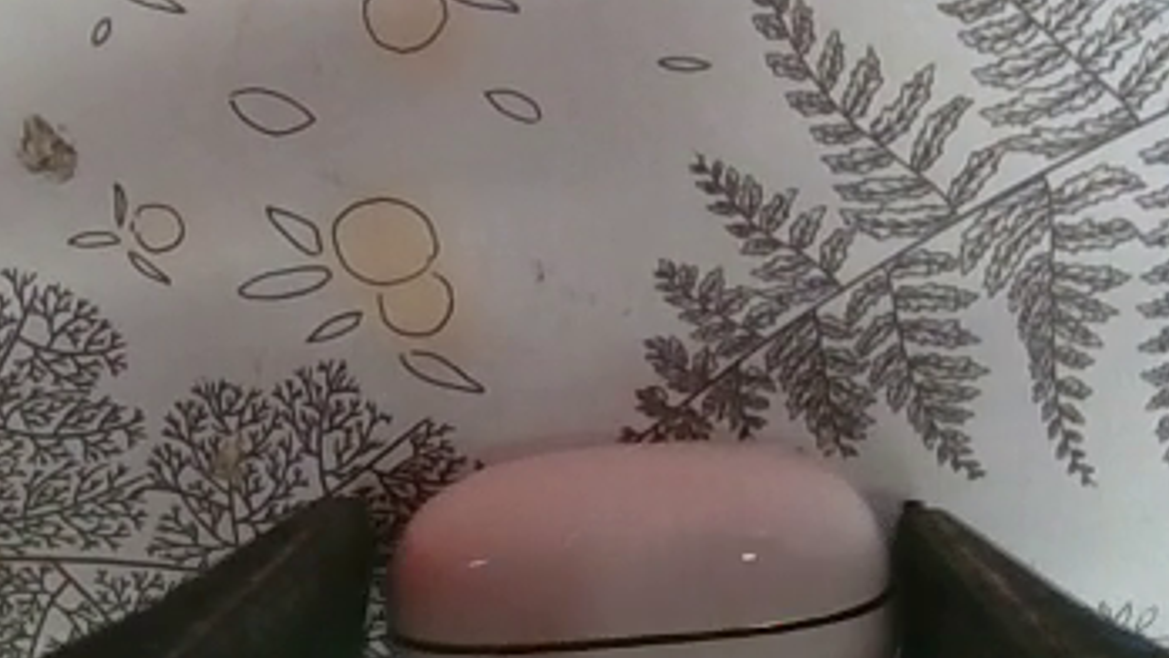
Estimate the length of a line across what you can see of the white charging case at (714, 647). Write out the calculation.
True size: about 5.3 cm
Opposite edges: (398, 647), (891, 647)
Size in the image = 891 - 398 = 493 px
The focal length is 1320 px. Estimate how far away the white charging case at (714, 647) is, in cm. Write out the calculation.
Depth = focal length * true size / size in the image = 1320 * 5.3 / 493 = 14.2 cm
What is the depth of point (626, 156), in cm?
14.0
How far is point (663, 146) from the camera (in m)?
0.140
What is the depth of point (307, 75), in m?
0.138
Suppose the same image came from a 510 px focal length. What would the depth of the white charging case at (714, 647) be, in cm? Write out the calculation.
Depth = focal length * true size / size in the image = 510 * 5.3 / 493 = 5.5 cm
